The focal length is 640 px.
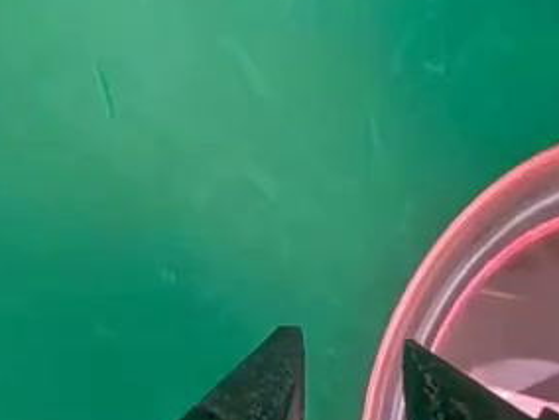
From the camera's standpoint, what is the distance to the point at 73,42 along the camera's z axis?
133 millimetres

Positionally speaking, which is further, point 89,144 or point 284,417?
point 89,144

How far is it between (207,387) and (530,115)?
101 millimetres

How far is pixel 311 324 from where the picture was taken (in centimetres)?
14.0

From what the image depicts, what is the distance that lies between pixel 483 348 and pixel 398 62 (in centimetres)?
6.9

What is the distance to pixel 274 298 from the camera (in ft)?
0.455

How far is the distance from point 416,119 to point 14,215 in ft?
0.298

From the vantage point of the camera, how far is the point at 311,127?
0.144 metres

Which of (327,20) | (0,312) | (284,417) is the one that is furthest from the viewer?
(327,20)

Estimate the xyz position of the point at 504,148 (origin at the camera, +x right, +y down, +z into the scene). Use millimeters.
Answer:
(55, -15, 156)

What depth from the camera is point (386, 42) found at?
0.151 metres

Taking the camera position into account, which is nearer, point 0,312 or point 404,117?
point 0,312

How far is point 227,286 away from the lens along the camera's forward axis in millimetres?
136

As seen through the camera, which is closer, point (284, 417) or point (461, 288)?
point (284, 417)

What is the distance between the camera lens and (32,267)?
127 mm

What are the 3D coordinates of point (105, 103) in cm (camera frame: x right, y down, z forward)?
(-3.6, -2.2, 13.4)

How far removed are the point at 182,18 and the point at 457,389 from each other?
9.7 cm

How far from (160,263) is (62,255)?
0.020 m

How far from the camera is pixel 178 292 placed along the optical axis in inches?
5.27

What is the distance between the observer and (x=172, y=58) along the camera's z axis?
0.453 feet

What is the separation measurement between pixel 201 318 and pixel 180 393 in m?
0.016

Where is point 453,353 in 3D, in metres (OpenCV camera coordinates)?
(0.039, 0.032, 0.143)

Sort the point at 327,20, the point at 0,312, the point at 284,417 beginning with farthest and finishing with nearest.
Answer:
1. the point at 327,20
2. the point at 0,312
3. the point at 284,417
